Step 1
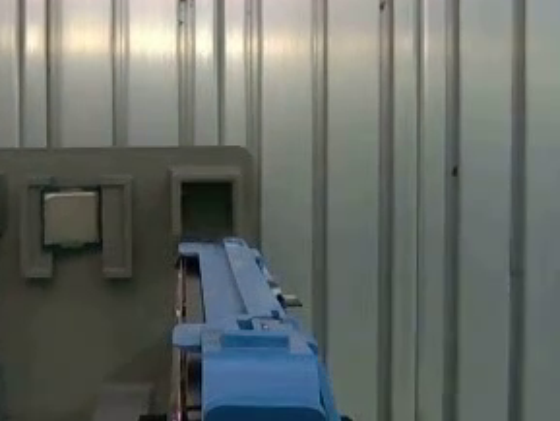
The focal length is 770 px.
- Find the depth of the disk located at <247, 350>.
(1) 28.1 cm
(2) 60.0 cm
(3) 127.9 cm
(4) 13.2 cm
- 4
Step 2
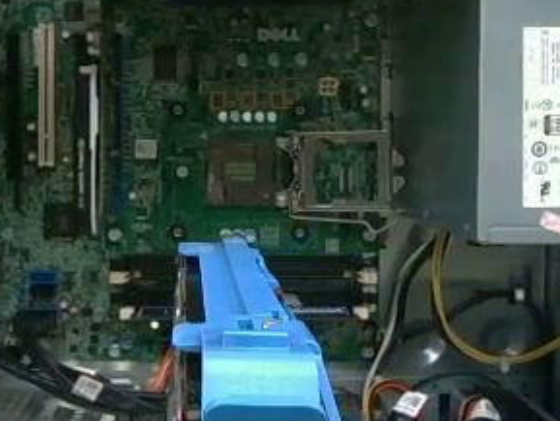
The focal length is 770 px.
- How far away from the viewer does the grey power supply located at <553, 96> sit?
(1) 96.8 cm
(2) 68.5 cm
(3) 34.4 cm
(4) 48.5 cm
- 3
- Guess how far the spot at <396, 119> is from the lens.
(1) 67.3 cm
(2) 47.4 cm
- 2
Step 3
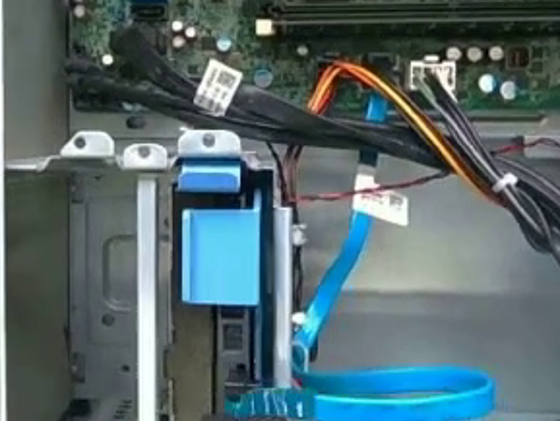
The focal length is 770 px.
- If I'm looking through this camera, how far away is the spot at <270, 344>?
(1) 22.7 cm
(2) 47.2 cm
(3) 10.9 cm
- 1
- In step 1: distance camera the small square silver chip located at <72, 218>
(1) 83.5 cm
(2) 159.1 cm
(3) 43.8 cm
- 3
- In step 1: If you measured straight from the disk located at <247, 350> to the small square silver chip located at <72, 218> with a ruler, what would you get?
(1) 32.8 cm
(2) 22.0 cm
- 1
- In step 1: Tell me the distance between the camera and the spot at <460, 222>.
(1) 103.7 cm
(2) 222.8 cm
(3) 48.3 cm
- 3
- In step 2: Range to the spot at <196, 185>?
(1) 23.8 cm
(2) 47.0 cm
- 2
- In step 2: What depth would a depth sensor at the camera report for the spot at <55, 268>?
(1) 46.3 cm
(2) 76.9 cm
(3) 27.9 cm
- 1
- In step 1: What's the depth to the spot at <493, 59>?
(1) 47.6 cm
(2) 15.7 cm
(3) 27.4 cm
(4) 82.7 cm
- 1
